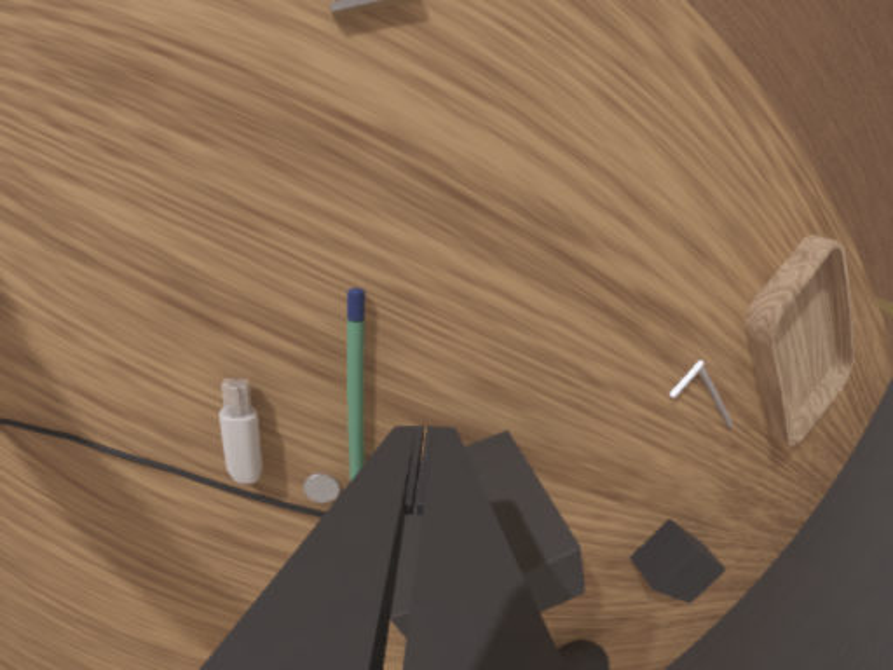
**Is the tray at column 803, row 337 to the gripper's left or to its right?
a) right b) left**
a

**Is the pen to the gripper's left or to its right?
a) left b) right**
a

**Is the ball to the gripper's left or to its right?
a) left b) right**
b

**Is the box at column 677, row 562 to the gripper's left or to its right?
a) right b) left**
a

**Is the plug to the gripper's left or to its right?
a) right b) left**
b

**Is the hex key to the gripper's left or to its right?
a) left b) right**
b

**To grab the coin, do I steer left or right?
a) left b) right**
a

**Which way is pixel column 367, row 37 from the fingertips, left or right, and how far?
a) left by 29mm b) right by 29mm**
a

